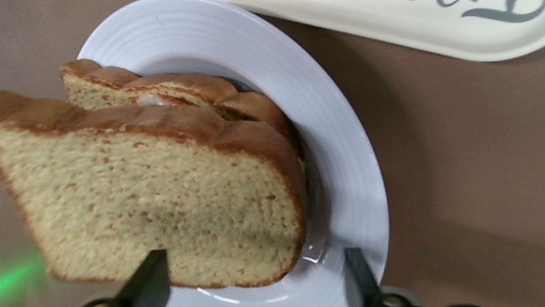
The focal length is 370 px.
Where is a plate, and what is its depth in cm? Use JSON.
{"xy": [162, 33], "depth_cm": 18.5}
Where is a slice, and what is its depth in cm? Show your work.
Location: (110, 185)
Opposite edges: (6, 183), (304, 206)
Apparent size = sqrt((304 - 6)^2 + (206 - 183)^2) = 299 px
Actual size ≈ 13.1 cm
Depth = focal length * actual size / apparent size = 370 * 13.1 / 299 = 16.2 cm
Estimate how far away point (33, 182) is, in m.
0.159
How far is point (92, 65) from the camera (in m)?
0.209
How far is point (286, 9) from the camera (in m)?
0.177
